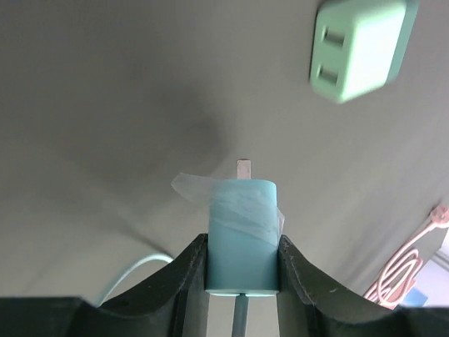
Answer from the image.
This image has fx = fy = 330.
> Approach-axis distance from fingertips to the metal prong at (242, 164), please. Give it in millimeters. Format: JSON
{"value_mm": 23}
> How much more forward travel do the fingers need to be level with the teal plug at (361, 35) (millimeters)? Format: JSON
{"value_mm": 65}
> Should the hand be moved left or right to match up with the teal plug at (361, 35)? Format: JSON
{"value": "right"}
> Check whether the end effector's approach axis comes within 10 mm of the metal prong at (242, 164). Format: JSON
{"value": false}
